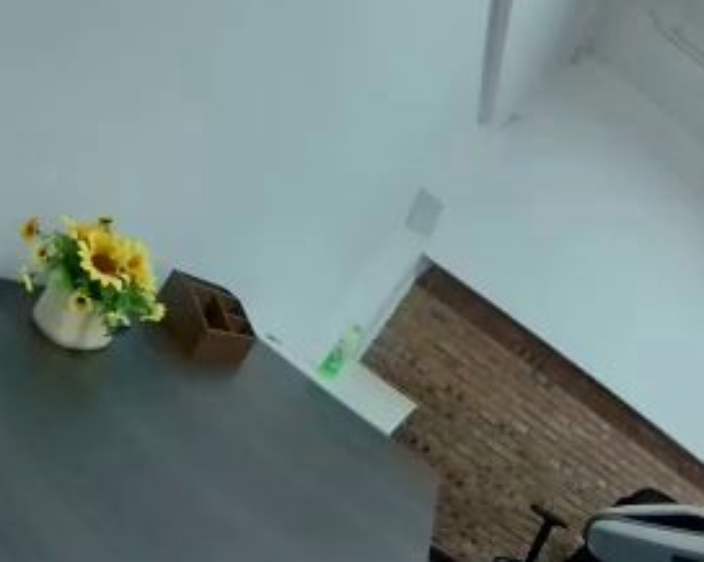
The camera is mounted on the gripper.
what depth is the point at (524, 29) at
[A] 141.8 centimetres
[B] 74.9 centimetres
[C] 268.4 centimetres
A
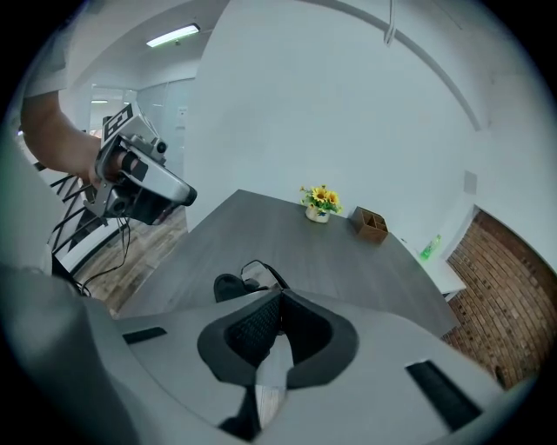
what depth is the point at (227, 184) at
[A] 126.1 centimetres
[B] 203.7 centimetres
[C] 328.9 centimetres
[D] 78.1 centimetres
D
